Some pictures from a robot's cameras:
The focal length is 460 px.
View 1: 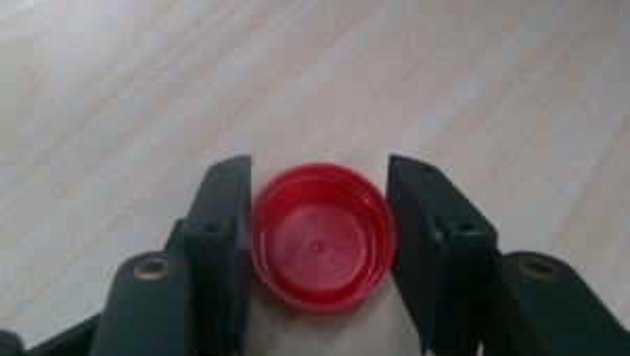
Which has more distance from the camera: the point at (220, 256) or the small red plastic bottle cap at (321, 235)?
small red plastic bottle cap at (321, 235)
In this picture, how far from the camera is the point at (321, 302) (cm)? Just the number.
10.4
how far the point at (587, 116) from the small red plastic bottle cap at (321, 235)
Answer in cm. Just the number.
10.1
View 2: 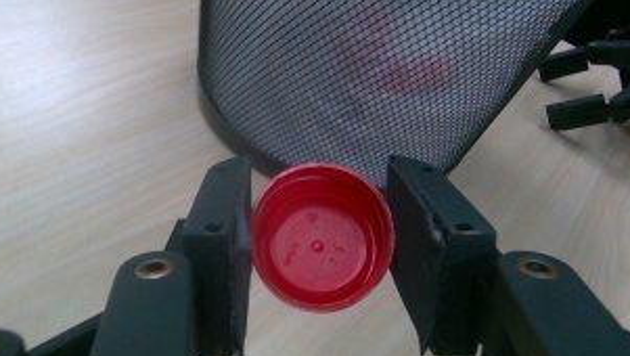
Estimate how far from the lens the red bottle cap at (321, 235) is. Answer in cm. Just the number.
9.5
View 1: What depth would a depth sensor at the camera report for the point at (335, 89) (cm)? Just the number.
13.6
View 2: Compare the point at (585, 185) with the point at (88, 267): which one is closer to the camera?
point at (88, 267)
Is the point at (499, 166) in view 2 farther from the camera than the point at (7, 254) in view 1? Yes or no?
yes
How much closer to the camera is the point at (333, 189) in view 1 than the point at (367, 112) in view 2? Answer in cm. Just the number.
12.1
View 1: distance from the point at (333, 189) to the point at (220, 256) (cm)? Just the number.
3.3
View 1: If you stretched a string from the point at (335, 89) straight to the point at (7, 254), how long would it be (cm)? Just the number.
9.7
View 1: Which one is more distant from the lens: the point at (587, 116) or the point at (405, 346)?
point at (587, 116)
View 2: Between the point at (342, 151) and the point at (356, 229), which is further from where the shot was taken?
point at (342, 151)
